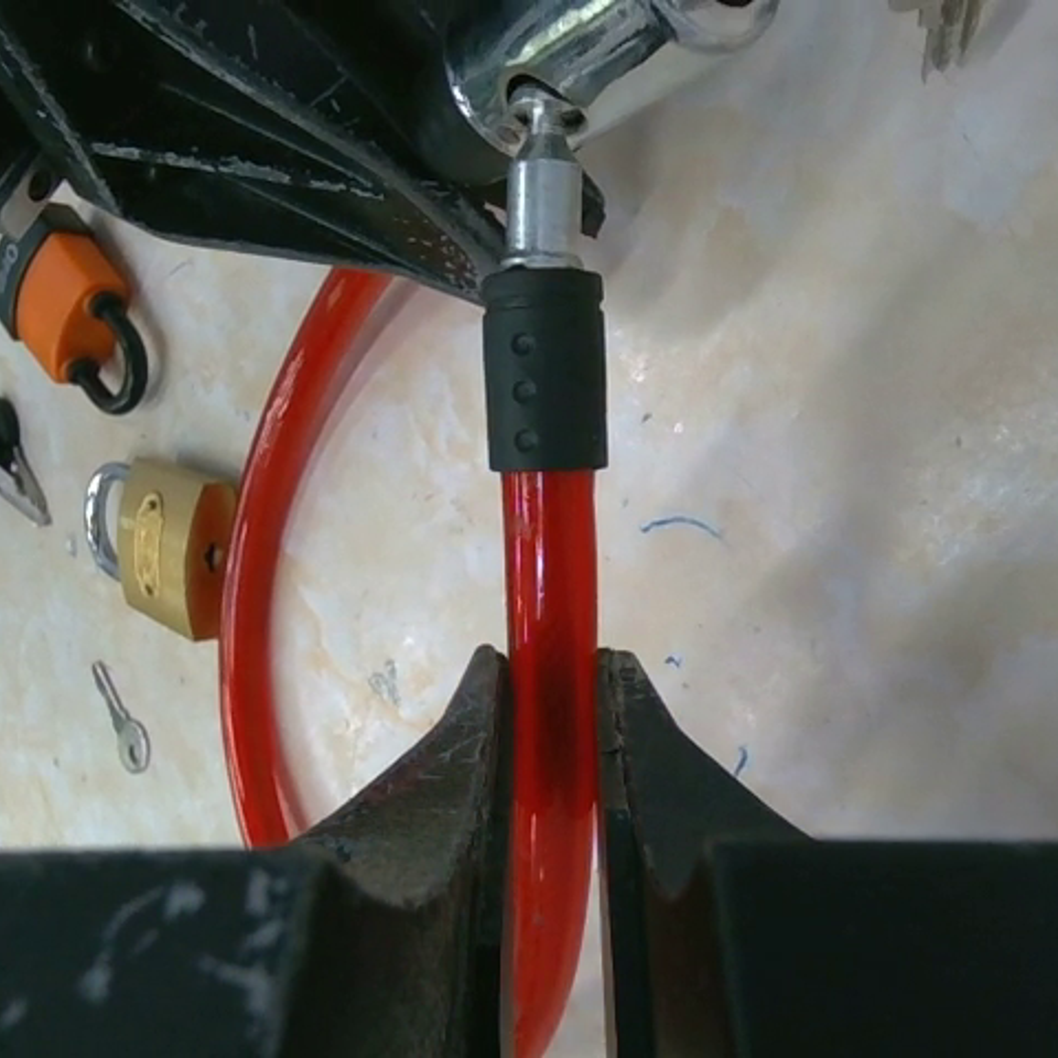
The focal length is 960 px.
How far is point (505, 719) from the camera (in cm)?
10.9
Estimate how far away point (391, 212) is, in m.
0.16
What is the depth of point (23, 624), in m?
0.38
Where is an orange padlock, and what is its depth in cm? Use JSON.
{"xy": [56, 285], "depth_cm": 29.7}
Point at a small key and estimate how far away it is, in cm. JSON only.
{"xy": [133, 737], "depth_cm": 32.9}
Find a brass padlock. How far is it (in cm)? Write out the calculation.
Location: (166, 560)
Edges: (146, 614), (165, 463)
Size in the image = sqrt((165 - 146)^2 + (614 - 463)^2) = 152 px
True size ≈ 4.6 cm
Depth = focal length * true size / size in the image = 960 * 4.6 / 152 = 29.1 cm
